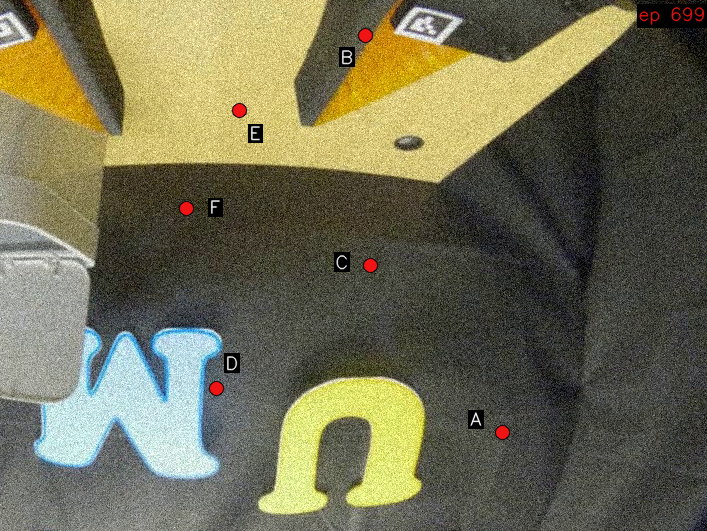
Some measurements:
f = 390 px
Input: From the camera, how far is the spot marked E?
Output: The camera's distance to the spot marked E comes out to 54.3 cm.
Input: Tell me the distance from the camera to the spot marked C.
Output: From the lens, the spot marked C is about 76.3 cm away.
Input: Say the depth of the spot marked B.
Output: The camera is separated from the spot marked B by 8.7 cm.
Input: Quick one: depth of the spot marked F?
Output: The camera's distance to the spot marked F comes out to 69.2 cm.
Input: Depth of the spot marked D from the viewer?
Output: The distance between the lens and the spot marked D is 62.6 cm.
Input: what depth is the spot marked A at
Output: The depth of the spot marked A is 76.0 cm.
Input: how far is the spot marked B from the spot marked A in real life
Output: distance from the spot marked A to the spot marked B is roughly 90.6 cm
